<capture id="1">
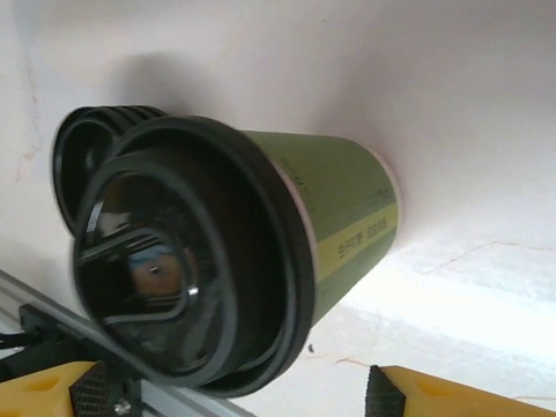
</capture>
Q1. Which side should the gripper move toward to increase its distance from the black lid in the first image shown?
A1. right

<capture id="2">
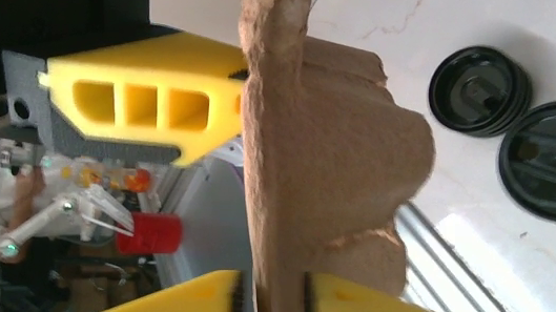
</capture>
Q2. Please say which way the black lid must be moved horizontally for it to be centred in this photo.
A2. left

